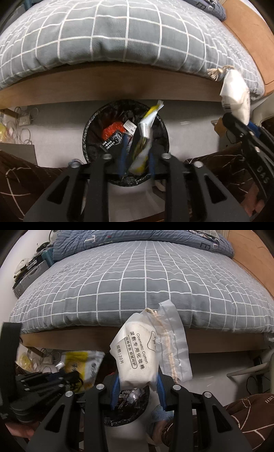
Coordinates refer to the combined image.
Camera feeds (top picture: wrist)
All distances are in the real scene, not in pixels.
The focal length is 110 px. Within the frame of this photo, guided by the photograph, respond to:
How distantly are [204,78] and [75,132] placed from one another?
2.043ft

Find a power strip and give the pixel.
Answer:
(24, 121)

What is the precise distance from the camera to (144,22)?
0.106 metres

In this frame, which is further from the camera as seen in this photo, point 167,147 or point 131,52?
point 167,147

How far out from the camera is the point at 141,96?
33.8 cm

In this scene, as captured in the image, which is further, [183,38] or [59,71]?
[59,71]

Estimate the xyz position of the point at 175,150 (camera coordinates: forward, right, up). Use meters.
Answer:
(0.596, 0.250, -0.237)

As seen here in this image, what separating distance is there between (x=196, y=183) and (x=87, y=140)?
1.038 ft

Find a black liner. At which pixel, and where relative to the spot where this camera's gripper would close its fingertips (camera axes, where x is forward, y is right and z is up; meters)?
(93, 120), offset (0.179, -0.132, 0.008)

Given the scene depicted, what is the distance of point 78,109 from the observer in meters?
0.535

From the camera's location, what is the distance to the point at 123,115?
40.2 centimetres

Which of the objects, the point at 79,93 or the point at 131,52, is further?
the point at 79,93

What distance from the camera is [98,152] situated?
365 mm

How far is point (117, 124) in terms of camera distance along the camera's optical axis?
445 millimetres

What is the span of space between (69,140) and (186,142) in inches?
28.26

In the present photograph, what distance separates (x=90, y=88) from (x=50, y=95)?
145 mm

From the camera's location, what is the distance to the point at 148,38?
118 mm

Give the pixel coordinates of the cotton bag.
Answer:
(235, 101)

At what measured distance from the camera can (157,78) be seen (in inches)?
9.14

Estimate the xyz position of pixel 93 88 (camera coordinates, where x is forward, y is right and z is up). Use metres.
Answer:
(0.249, -0.108, 0.061)
